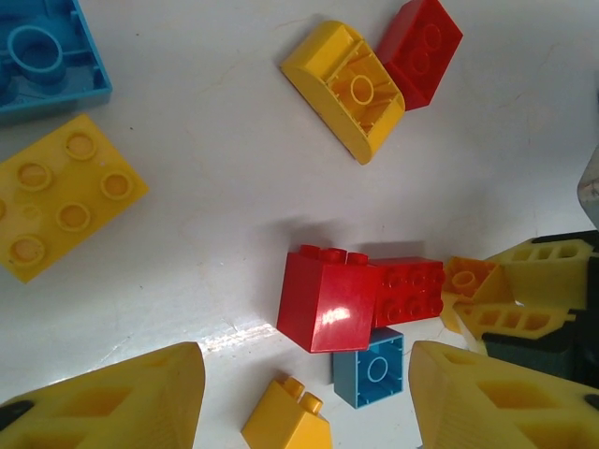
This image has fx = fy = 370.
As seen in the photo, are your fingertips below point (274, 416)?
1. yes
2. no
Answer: 2.
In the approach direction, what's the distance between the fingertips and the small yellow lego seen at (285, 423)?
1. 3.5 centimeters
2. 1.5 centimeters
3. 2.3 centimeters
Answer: 1.
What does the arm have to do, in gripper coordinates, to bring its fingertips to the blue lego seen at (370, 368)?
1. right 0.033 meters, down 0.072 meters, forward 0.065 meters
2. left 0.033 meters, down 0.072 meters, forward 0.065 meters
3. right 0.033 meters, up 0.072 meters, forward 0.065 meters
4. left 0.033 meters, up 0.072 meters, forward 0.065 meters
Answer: 1.
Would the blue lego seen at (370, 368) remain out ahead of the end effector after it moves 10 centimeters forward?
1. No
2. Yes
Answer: 1.
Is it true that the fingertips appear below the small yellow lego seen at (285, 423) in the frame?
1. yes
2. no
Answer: 2.
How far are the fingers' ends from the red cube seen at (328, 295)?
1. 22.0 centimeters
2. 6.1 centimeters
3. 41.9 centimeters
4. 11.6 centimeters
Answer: 2.
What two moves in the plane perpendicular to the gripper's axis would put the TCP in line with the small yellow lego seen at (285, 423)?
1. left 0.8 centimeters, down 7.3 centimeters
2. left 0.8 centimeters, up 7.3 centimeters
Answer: 1.
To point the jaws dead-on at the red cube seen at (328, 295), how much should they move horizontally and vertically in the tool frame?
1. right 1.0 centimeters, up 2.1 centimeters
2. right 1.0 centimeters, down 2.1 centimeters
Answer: 2.
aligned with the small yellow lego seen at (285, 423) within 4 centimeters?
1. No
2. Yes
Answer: 1.
